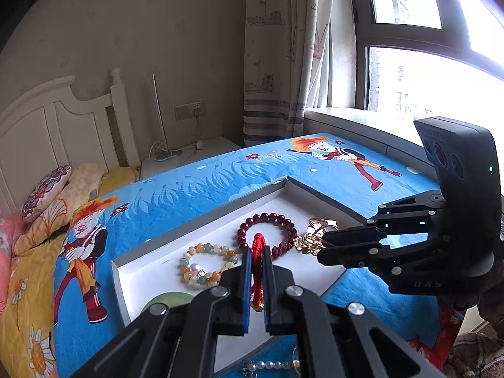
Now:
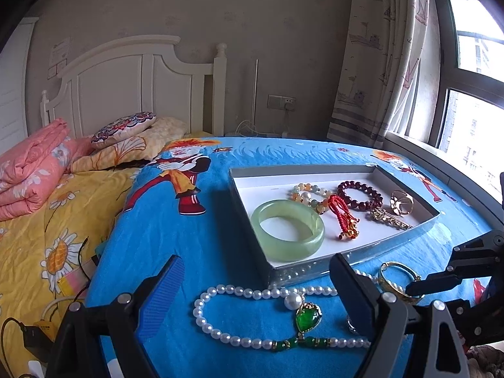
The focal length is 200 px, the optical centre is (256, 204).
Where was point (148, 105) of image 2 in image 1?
[61, 157]
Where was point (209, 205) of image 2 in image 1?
[109, 304]
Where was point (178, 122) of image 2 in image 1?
[93, 166]
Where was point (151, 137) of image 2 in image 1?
[70, 195]
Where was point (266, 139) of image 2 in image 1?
[165, 175]
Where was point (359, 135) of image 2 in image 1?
[276, 121]
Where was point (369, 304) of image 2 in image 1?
on the gripper
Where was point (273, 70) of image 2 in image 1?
[173, 79]
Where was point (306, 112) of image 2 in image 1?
[218, 112]
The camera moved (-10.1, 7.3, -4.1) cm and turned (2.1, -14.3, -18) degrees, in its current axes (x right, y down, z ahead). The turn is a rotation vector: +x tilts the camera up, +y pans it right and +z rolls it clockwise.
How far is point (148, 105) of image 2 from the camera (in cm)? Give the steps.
In image 1: (61, 157)
Lens distortion: too large to triangulate
Depth ≈ 97.6 cm
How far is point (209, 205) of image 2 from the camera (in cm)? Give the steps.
In image 1: (109, 304)
Lens distortion: too large to triangulate
Depth ≈ 24.7 cm
